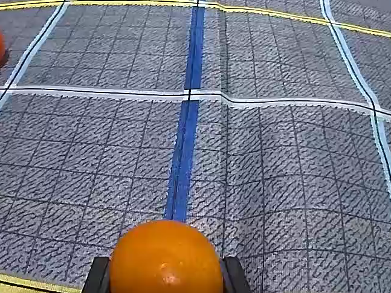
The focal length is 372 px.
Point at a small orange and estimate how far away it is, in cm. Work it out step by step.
Position in the image: (165, 283)
Opposite edges: (109, 285), (223, 285)
Span in the image = 223 - 109 = 114 px
True span ≈ 3.2 cm
Distance = focal length × true span / span in the image = 372 × 3.2 / 114 = 10.4 cm
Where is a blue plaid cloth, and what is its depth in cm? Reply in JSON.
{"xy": [288, 139], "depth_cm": 16.7}
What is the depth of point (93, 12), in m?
0.25
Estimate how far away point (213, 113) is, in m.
0.18
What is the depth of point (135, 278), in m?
0.10
